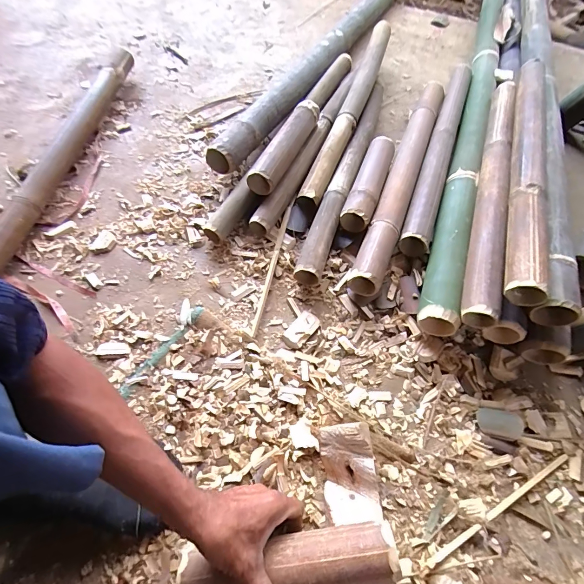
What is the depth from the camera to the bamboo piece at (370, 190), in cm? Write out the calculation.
Edges: (388, 138), (349, 232)
Physical size across the view ≈ 21.3 cm
Apparent size = √((388 - 349)² + (232 - 138)²) = 102 px
Focal length ≈ 340 px
Distance from the camera = focal length × physical size / apparent size = 340 × 21.3 / 102 = 71.0 cm
